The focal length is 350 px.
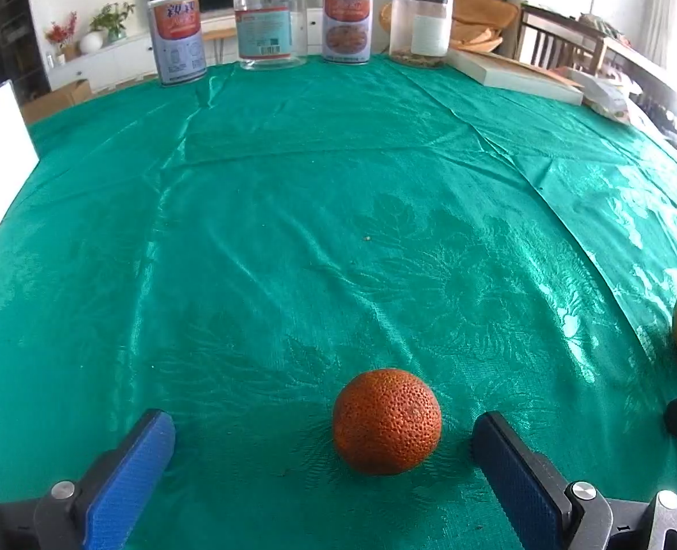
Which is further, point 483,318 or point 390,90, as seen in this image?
point 390,90

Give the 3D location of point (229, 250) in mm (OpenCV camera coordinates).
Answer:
(-51, -12, 161)

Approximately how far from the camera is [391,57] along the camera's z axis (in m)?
0.436

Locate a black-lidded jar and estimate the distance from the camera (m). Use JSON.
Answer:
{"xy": [422, 20], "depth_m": 0.372}

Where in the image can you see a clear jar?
[270,24]

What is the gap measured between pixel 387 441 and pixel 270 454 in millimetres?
41

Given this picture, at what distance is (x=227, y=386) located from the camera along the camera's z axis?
116 millimetres

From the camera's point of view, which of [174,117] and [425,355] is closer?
[425,355]

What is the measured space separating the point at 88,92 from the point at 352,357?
114.18 inches

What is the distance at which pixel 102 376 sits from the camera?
0.372ft

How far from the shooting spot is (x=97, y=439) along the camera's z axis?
0.096 meters

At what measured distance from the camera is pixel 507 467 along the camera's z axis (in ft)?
0.261

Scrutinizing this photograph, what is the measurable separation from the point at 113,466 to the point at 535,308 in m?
0.171

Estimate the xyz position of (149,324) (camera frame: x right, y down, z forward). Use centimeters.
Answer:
(-7.9, 1.9, 13.2)

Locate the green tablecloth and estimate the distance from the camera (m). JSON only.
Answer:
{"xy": [304, 232], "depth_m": 0.171}

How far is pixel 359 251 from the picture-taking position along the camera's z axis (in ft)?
0.536

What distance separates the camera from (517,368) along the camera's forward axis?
0.409 feet

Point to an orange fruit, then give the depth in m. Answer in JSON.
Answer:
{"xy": [387, 422], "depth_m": 0.086}

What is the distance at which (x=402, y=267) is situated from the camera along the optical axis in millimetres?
158

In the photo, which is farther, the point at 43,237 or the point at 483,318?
the point at 43,237

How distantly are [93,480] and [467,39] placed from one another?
2.013m
